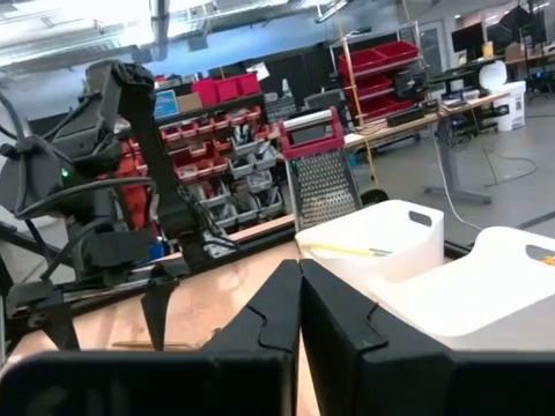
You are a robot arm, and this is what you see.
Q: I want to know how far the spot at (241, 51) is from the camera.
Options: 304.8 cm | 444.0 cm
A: 444.0 cm
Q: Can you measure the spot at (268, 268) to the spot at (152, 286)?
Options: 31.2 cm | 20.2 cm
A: 31.2 cm
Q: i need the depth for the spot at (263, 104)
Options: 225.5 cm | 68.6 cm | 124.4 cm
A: 225.5 cm
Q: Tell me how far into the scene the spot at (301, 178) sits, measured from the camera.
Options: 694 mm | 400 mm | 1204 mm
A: 694 mm
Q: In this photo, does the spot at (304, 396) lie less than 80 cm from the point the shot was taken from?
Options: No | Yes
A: Yes
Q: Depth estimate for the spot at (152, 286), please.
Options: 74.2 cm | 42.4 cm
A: 42.4 cm
